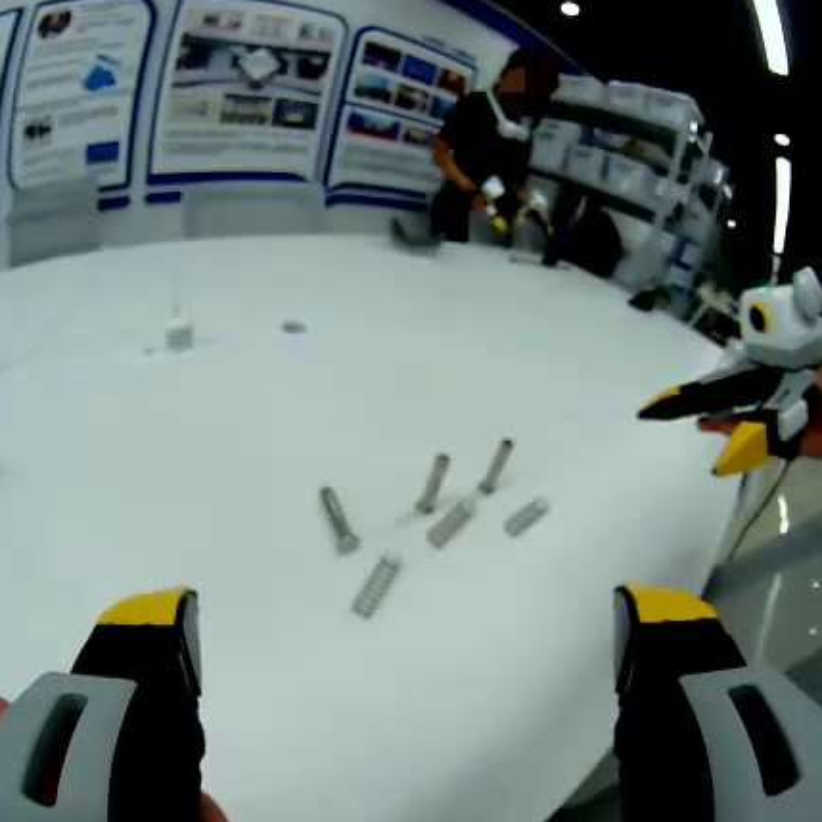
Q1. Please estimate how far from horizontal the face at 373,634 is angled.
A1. 0 deg

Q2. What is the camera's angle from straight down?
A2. 56 deg

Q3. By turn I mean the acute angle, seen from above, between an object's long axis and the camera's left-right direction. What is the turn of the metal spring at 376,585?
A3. 66 deg

